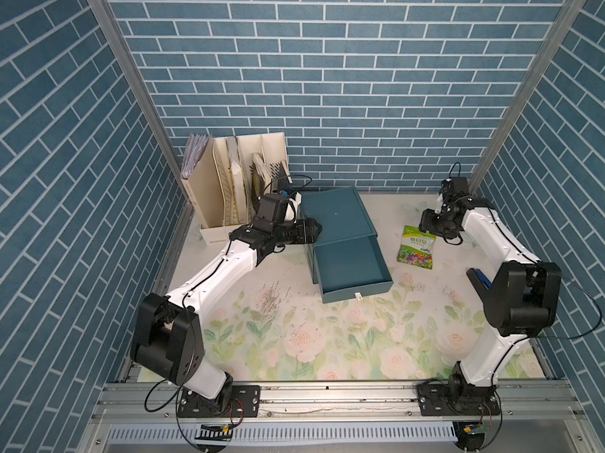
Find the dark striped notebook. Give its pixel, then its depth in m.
(277, 169), 1.175 m
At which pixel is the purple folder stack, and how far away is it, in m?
(197, 144), 0.956 m
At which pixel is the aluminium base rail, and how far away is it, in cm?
(292, 417), 73.6 cm
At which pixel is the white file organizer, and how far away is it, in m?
(221, 183), 1.041 m
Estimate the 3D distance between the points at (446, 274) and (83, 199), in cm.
106.8
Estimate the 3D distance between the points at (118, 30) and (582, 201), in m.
1.285
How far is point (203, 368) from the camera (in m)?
0.555
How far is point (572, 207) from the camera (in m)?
0.763
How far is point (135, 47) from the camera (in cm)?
83.6
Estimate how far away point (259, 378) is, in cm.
79.0
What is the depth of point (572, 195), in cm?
77.1
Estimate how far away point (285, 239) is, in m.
0.721
